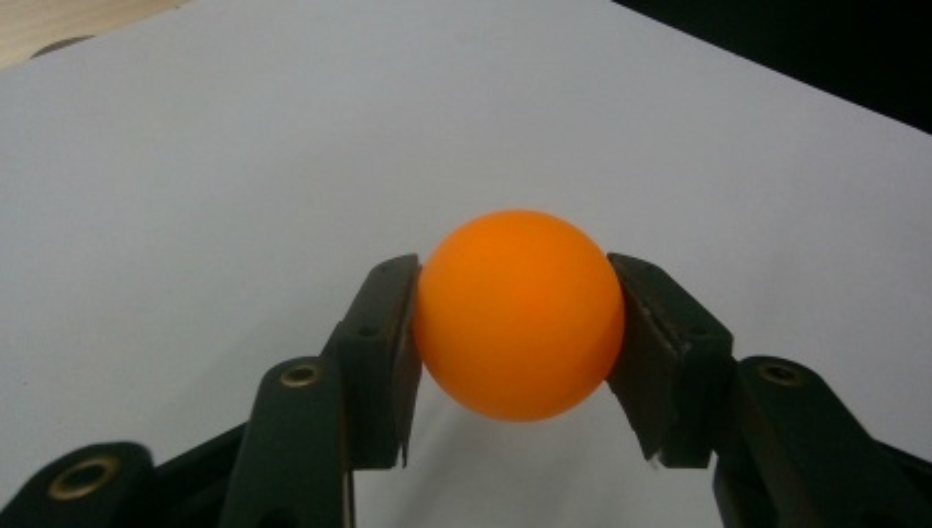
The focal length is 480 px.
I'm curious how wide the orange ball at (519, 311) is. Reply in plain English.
In reality, the orange ball at (519, 311) is 0.035 m wide.

